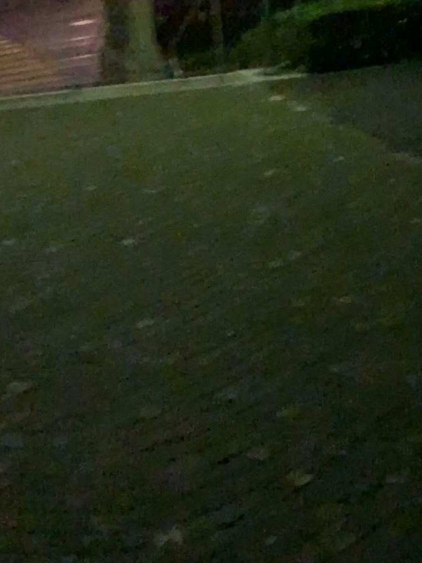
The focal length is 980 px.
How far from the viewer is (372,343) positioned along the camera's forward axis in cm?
409

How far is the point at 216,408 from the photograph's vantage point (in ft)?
12.1

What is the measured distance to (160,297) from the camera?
4770 mm

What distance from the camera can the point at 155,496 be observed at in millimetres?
3161

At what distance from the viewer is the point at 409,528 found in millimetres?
2877

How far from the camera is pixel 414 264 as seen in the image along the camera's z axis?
4907mm

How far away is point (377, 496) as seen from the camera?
121 inches

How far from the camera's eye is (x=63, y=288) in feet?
16.3

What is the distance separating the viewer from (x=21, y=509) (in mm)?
3128
